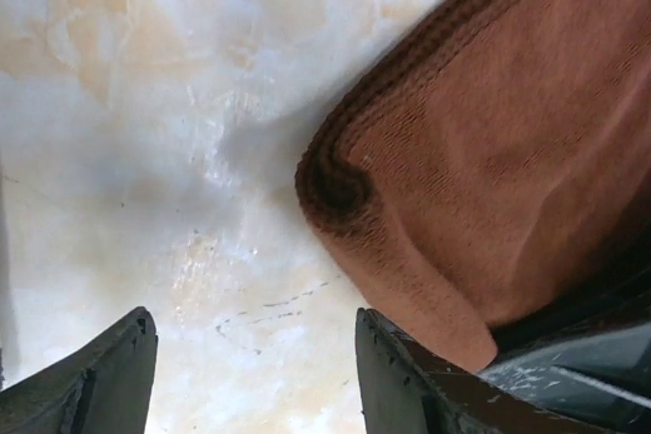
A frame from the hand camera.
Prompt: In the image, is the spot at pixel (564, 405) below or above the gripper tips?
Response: below

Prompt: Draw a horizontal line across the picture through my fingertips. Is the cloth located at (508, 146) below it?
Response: no

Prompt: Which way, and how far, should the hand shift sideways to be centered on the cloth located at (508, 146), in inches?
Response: right by 3.7 inches

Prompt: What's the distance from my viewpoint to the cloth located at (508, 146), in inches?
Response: 7.9 inches

